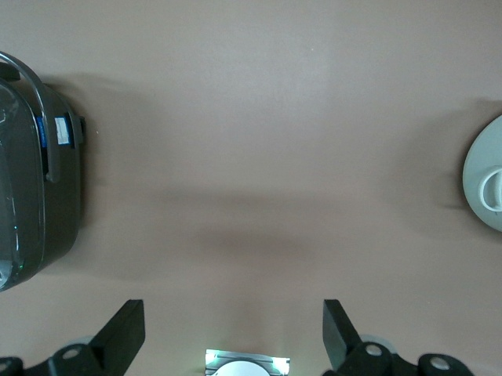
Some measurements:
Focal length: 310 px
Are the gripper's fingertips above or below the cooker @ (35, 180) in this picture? below
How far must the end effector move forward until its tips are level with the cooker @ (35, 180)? 30.0 centimetres
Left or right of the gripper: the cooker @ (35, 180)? left
